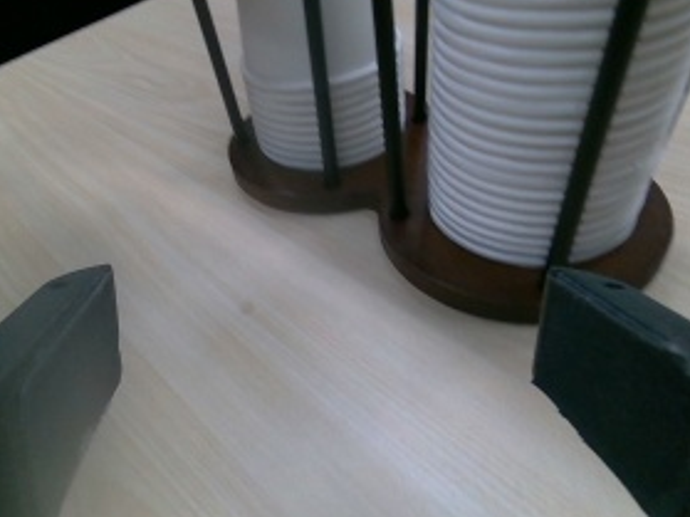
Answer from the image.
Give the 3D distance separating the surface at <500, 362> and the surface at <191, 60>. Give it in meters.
0.318 m
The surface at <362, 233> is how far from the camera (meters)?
0.236 m
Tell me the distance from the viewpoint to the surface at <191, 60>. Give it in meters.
0.388 m
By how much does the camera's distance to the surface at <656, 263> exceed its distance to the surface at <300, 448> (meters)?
0.030 m
